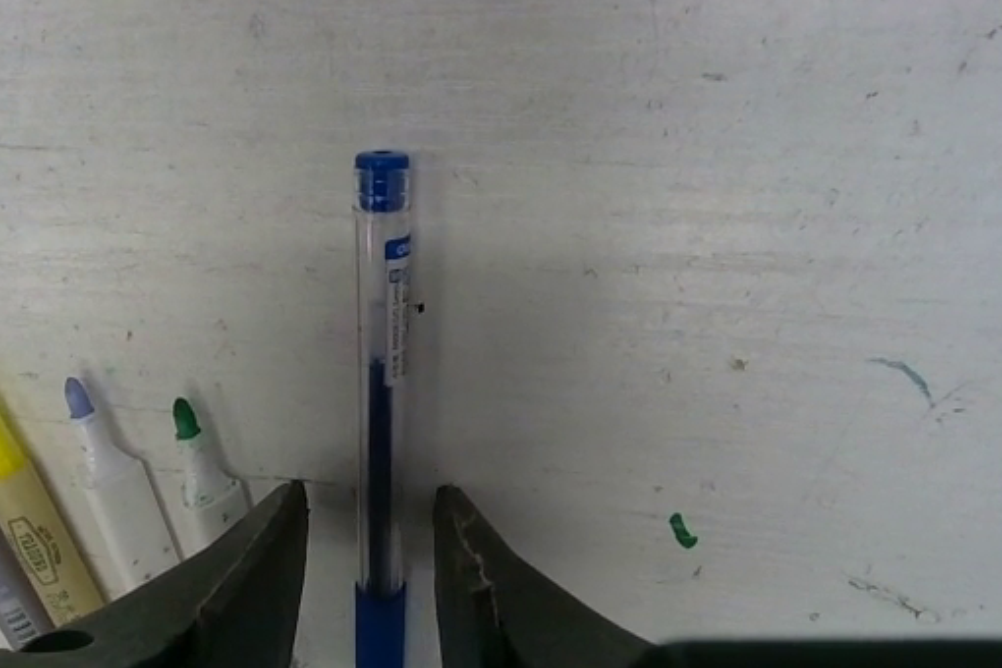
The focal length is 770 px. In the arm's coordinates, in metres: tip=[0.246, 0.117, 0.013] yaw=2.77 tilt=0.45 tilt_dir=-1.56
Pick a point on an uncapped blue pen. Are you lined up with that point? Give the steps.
Uncapped blue pen: pixel (382, 389)
Spot straight below the gripper: (368, 505)
Error right in the picture: about 0.004 m
Error up in the picture: about 0.026 m
Picture right, in the arm's axes = (cos(yaw), sin(yaw)) = (cos(2.77), sin(2.77)) = (-0.932, 0.363)
Picture up, in the arm's axes = (-sin(yaw), cos(yaw)) = (-0.363, -0.932)
Move = error right * picture right + error up * picture up = 0.004 * (-0.932, 0.363) + 0.026 * (-0.363, -0.932) = (-0.013, -0.023) m
Target = tip + move = (0.246, 0.117) + (-0.013, -0.023) = (0.233, 0.094) m
Length of the move = sqrt((-0.013)^2 + (-0.023)^2) = 0.026 m
Lined up (within 0.02 m)? 0.026 >= 0.02, so no
